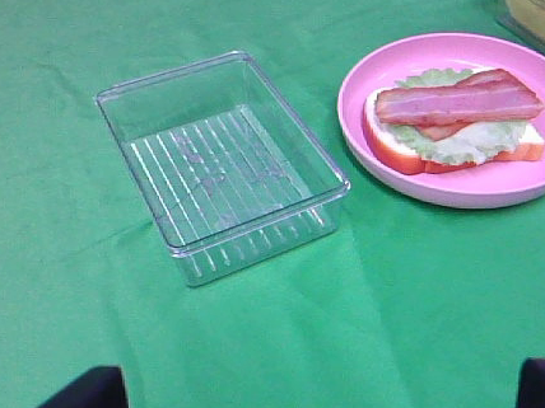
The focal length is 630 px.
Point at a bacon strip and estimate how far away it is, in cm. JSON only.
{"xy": [490, 94], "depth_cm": 52.0}
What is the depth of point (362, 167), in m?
0.518
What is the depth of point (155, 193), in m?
0.499
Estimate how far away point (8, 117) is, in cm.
56.2
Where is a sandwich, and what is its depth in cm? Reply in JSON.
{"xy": [447, 120], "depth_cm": 50.5}
